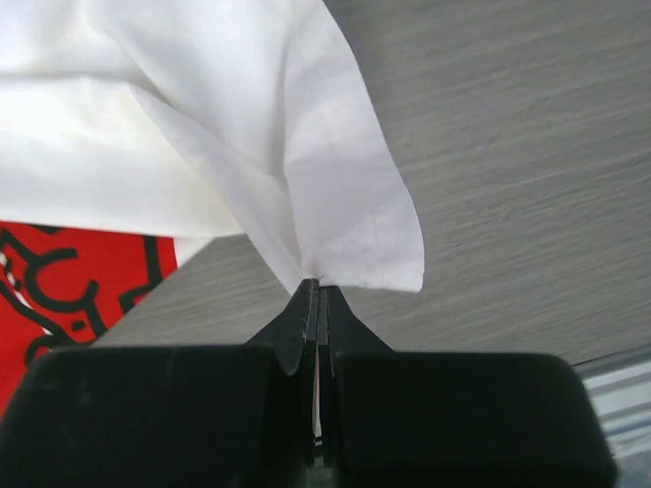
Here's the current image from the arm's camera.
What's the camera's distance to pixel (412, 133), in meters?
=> It's roughly 0.240 meters from the lens.
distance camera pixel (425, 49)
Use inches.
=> The depth is 8.9 inches.
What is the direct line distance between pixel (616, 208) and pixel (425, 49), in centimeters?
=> It's about 17.2 centimeters.
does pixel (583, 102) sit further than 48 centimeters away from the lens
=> no
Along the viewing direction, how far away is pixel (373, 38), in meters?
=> It's 0.222 meters away.
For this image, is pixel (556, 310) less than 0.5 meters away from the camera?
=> yes
